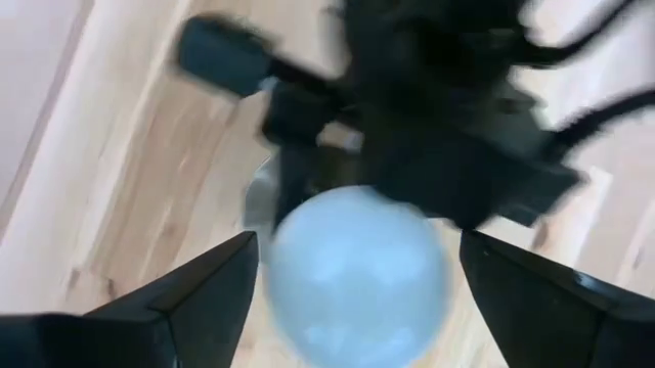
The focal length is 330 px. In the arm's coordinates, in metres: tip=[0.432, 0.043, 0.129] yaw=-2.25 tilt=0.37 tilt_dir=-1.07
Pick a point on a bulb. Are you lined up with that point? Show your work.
Bulb: at (355, 271)
Spot straight below the gripper: (363, 242)
Gap right in the image ≈ -0.004 m
Gap up in the image ≈ -0.006 m
Image right, in the arm's axes = (cos(yaw), sin(yaw)) = (cos(-2.25), sin(-2.25)) = (-0.628, -0.778)
Image up, in the arm's axes = (-sin(yaw), cos(yaw)) = (0.778, -0.628)
Move = gap right × image right + gap up × image up = -0.004 × (-0.628, -0.778) + (-0.006) × (0.778, -0.628) = (-0.002, 0.007) m
Target = tip + move = (0.432, 0.043) + (-0.002, 0.007) = (0.430, 0.050) m
Length of the move = √((-0.002)² + 0.007²) = 0.007 m
Lined up (within 0.02 m)? 0.007 < 0.02, so yes
